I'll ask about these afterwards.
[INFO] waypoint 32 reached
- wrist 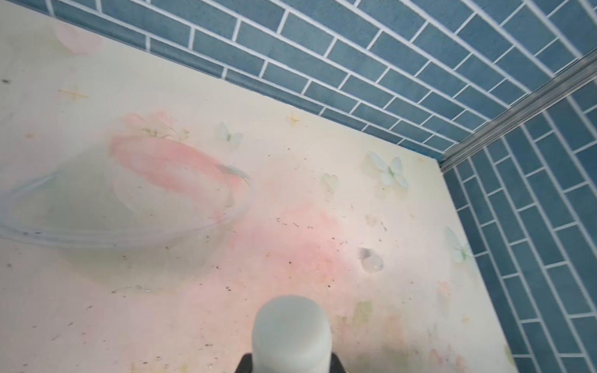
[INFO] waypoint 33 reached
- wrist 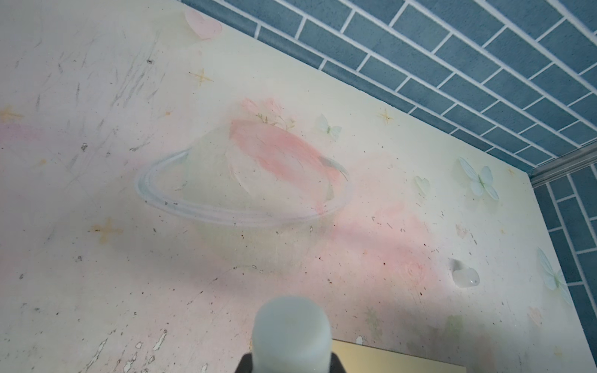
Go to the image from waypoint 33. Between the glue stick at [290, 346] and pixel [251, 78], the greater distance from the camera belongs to pixel [251, 78].
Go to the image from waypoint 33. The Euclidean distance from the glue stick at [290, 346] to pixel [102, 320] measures 0.216 m.
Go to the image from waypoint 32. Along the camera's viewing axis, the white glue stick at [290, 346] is 0.062 m out.
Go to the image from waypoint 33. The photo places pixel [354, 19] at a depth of 0.432 m.
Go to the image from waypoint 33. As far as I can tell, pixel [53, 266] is 0.194 m from the camera.
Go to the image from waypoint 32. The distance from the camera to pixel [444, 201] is 0.649 m.
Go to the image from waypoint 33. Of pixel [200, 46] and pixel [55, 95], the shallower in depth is pixel [55, 95].
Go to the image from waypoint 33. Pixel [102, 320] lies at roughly 0.191 m from the camera.
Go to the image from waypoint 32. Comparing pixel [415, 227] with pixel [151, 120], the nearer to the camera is pixel [151, 120].
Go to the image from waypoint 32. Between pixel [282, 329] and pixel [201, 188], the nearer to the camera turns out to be pixel [282, 329].
